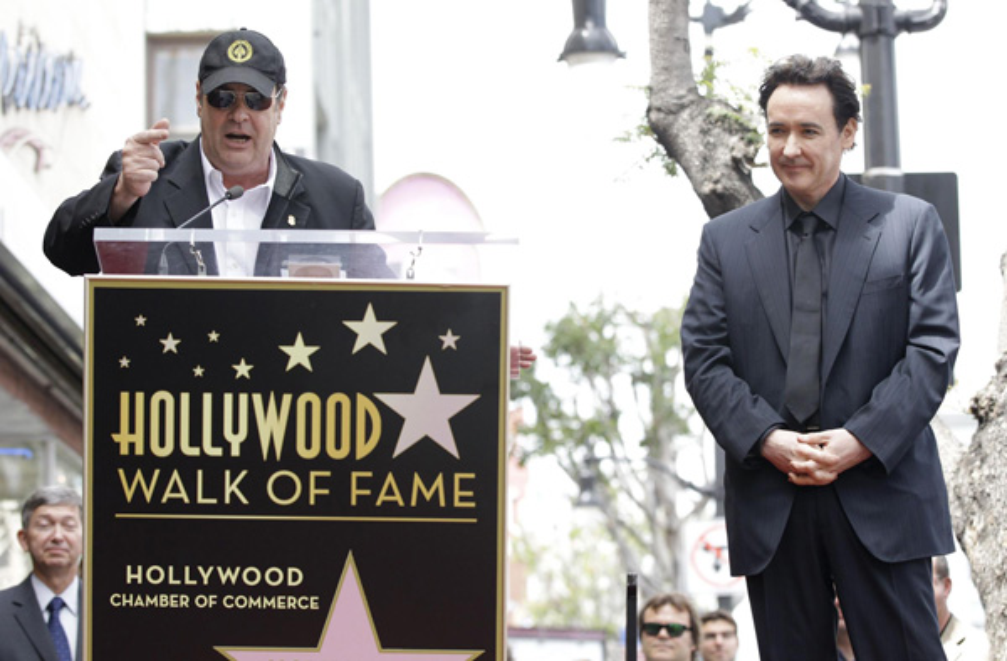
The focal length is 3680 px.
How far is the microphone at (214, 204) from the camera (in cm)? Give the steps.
Edge pixels: (158, 268), (242, 186)
Actual size across the line of sight ≈ 26.9 cm
Size in pixels = √((242 − 158)² + (268 − 186)²) = 117 px
Depth = focal length × actual size / size in pixels = 3680 × 26.9 / 117 = 846.1 cm
